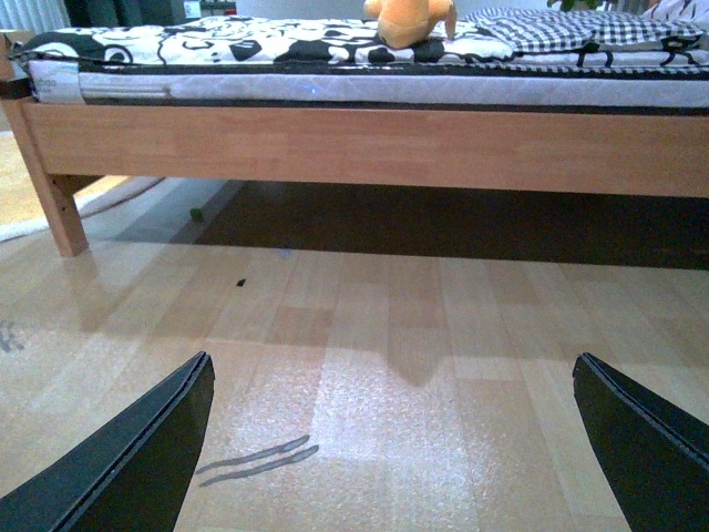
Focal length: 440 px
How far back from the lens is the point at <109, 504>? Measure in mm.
66 millimetres
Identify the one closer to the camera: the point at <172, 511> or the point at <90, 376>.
The point at <172, 511>
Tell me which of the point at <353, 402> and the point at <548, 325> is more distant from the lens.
The point at <548, 325>
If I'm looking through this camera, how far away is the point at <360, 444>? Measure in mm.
709 millimetres
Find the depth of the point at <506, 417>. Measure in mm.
755 millimetres
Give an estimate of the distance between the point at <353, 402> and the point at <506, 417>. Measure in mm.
266 millimetres
